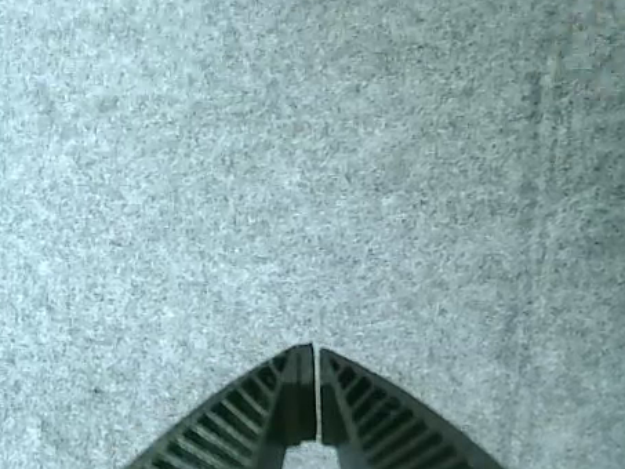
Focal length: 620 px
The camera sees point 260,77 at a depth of 0.31 metres.
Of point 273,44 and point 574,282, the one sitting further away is point 273,44.
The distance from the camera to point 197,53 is 0.33 metres.
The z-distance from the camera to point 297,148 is 0.30 metres.
